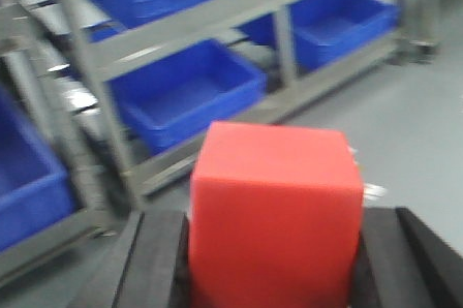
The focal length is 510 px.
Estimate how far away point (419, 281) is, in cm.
9.3
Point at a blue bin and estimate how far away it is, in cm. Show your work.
Position in the image: (168, 99)
Endpoints: (125, 122), (247, 61)
Apparent size = sqrt((247 - 125)^2 + (122 - 61)^2) = 136 px
Physical size ≈ 44.1 cm
Distance from the camera = focal length * physical size / apparent size = 510 * 44.1 / 136 = 165.4 cm
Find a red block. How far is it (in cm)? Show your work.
Position in the image: (276, 190)
Endpoints: (192, 220), (359, 231)
Apparent size = sqrt((359 - 192)^2 + (231 - 220)^2) = 167 px
Physical size ≈ 3.4 cm
Distance from the camera = focal length * physical size / apparent size = 510 * 3.4 / 167 = 10.4 cm
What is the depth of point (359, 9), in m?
2.155
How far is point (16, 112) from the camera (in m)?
1.439
